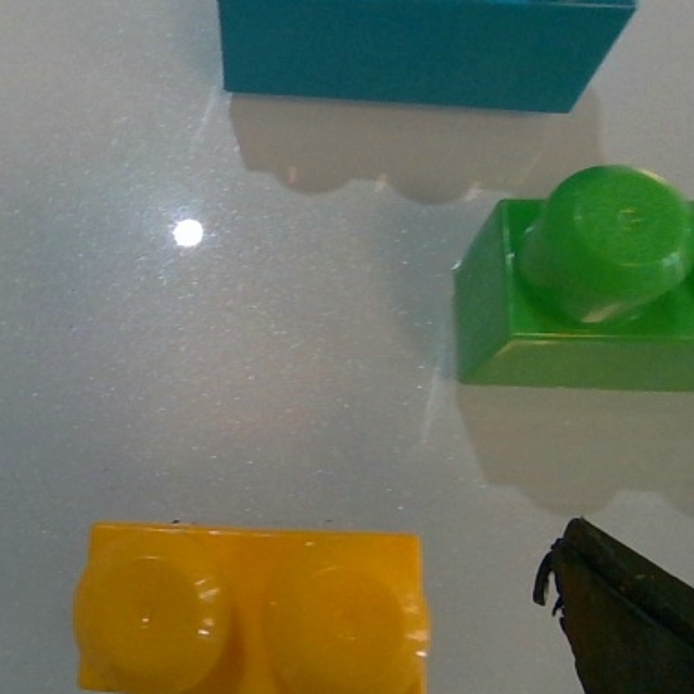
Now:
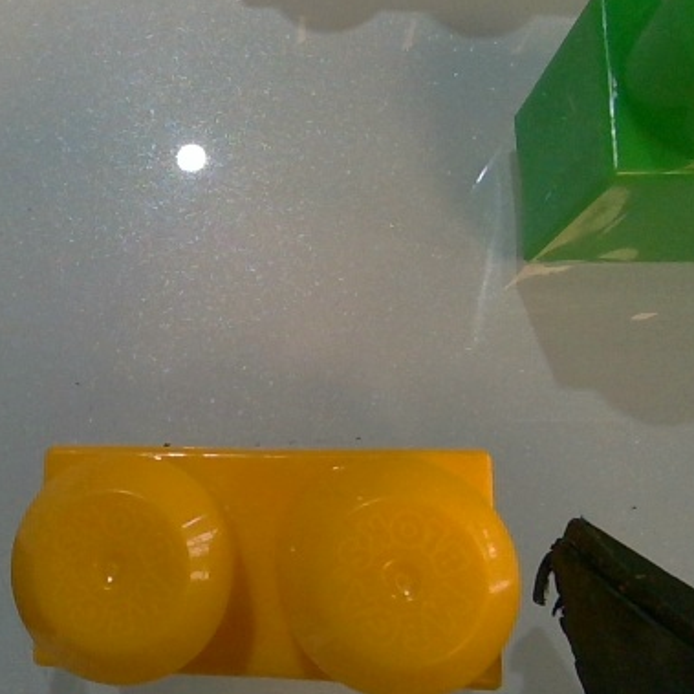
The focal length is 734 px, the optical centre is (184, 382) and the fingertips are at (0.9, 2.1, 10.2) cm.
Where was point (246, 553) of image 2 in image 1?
[239, 605]
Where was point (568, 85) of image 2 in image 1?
[482, 262]
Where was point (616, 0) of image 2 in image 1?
[513, 208]
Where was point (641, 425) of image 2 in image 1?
[553, 515]
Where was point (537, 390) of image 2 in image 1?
[471, 485]
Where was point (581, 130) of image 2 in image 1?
[491, 297]
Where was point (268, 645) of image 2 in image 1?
[254, 672]
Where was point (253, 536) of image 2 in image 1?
[245, 593]
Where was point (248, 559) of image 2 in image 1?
[241, 610]
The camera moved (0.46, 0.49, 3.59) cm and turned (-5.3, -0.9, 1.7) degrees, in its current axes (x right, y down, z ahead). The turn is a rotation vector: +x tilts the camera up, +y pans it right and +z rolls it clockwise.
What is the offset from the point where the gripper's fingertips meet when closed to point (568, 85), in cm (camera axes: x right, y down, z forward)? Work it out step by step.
Same point in image 1: (482, 262)
Lens distortion: small
Corrected for the turn = (482, 262) rotated by (5.3, 0.9, -1.7) degrees = (497, 181)
Disparity in y = 181 - 85 = 96 px
Pixels from centre = 181 - 382 = -201 px
Depth = (focal length · move down - pixels from centre · move ahead) / disparity = (734 · 0.49 - (-201) · 3.59) / 96 = (359.66 - (-721.59)) / 96 = 1081.25 / 96 = 11.3 cm
Right of the camera = (x - centre x) · depth / focal length = (568 - 184) · 11.3 / 734 = 5.9 cm
Down from the camera = (y - centre y) · depth / focal length = (85 - 382) · 11.3 / 734 = -4.6 cm
Offset = (right, down, depth) - fingertips = (5.9, -4.6, 11.3) - (0.9, 2.1, 10.2) = (5.0, -6.7, 1.1) cm
Between the fingers? no
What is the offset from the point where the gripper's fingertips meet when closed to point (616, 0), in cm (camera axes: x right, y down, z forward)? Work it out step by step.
Same point in image 1: (513, 208)
Lens distortion: small
Corrected for the turn = (513, 208) rotated by (5.3, 0.9, -1.7) degrees = (530, 123)
Disparity in y = 123 - 0 = 123 px
Pixels from centre = 123 - 382 = -259 px
Depth = (focal length · move down - pixels from centre · move ahead) / disparity = (734 · 0.49 - (-259) · 3.59) / 123 = (359.66 - (-929.81)) / 123 = 1289.47 / 123 = 10.5 cm
Right of the camera = (x - centre x) · depth / focal length = (616 - 184) · 10.5 / 734 = 6.2 cm
Down from the camera = (y - centre y) · depth / focal length = (0 - 382) · 10.5 / 734 = -5.5 cm
Offset = (right, down, depth) - fingertips = (6.2, -5.5, 10.5) - (0.9, 2.1, 10.2) = (5.3, -7.6, 0.3) cm
Between the fingers? no
